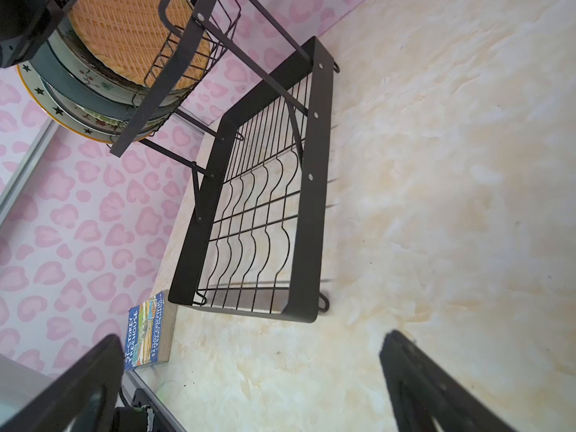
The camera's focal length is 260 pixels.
Tell me whether the jaws would still fall short of the orange woven-look plate at (122, 32) once pushed 10 cm along their axis. (Y/N)
Y.
Is the orange woven-look plate at (122, 32) to the gripper's left or to its right? Tell me briefly.
My answer: left.
